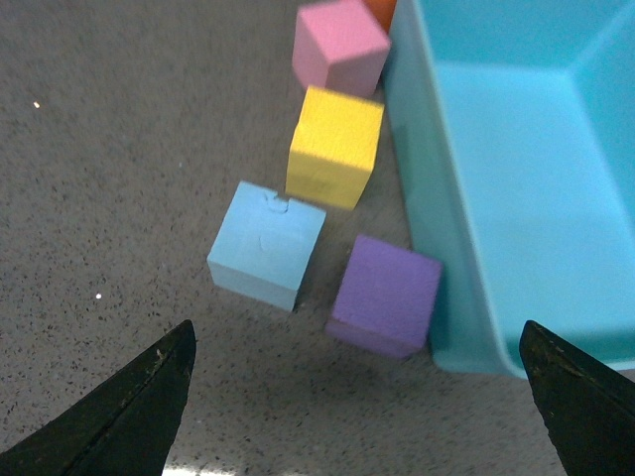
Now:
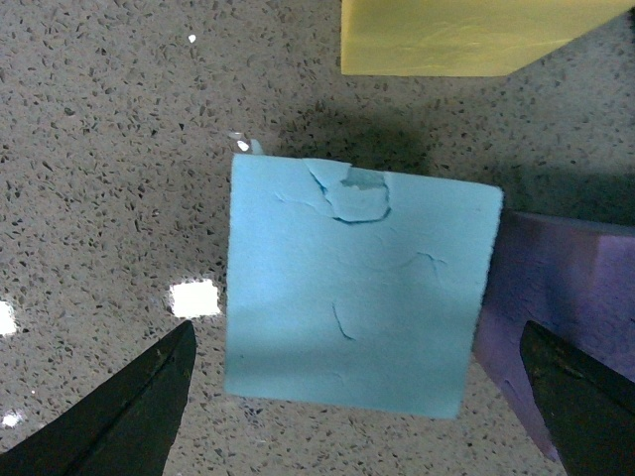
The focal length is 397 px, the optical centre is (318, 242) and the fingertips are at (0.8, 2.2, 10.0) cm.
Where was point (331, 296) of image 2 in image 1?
[260, 233]
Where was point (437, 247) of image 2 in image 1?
[301, 225]
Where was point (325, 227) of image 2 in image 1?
[264, 211]
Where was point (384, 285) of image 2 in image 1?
[280, 233]
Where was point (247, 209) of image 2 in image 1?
[239, 198]
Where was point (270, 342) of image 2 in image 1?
[233, 244]
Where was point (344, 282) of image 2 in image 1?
[265, 229]
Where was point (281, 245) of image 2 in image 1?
[246, 213]
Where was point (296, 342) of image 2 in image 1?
[242, 246]
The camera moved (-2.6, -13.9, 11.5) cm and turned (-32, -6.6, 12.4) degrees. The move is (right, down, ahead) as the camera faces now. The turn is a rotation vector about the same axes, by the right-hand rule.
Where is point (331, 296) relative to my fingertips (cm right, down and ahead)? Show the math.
Match in image 1: (260, 233)
Lens distortion: small
Without the rotation = (260, 233) rotated by (32, 6.6, -12.4) degrees = (273, -4)
Disparity in y = -4 − 296 = -300 px
Pixels from centre = -4 − 242 = -246 px
Depth = (focal length × move down − pixels from centre × move ahead) ÷ disparity = (397 × (-13.9) − (-246) × 11.5) ÷ (-300) = (-5518.3 − (-2829)) ÷ (-300) = -2689.3 ÷ (-300) = 9.0 cm
Right of the camera = (x − centre x) × depth ÷ focal length = (331 − 318) × 9.0 ÷ 397 = 0.3 cm
Down from the camera = (y − centre y) × depth ÷ focal length = (296 − 242) × 9.0 ÷ 397 = 1.2 cm
Offset = (right, down, depth) − fingertips = (0.3, 1.2, 9.0) − (0.8, 2.2, 10.0) = (-0.5, -1.0, -1.0) cm
Between the fingers? maybe
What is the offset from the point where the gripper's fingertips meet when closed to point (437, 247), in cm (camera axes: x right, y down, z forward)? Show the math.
Match in image 1: (301, 225)
Lens distortion: small
Without the rotation = (301, 225) rotated by (32, 6.6, -12.4) degrees = (317, -29)
Disparity in y = -29 − 247 = -276 px
Pixels from centre = -29 − 242 = -271 px
Depth = (focal length × move down − pixels from centre × move ahead) ÷ disparity = (397 × (-13.9) − (-271) × 11.5) ÷ (-276) = (-5518.3 − (-3116.5)) ÷ (-276) = -2401.8 ÷ (-276) = 8.7 cm
Right of the camera = (x − centre x) × depth ÷ focal length = (437 − 318) × 8.7 ÷ 397 = 2.6 cm
Down from the camera = (y − centre y) × depth ÷ focal length = (247 − 242) × 8.7 ÷ 397 = 0.1 cm
Offset = (right, down, depth) − fingertips = (2.6, 0.1, 8.7) − (0.8, 2.2, 10.0) = (1.8, -2.1, -1.3) cm
Between the fingers? no
